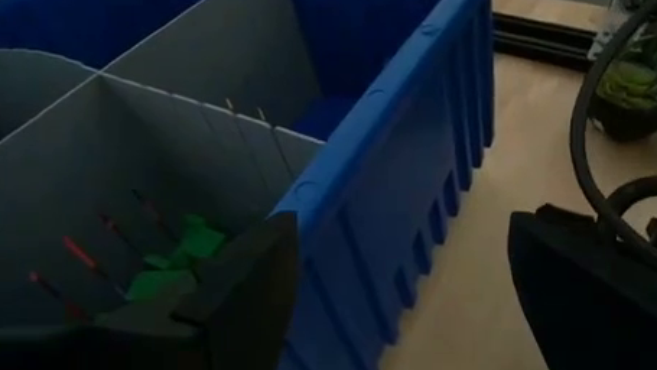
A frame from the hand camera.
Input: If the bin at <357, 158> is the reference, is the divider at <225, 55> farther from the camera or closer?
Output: farther
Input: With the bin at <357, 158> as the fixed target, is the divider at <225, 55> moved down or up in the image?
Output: down
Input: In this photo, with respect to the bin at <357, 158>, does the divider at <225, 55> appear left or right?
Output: left
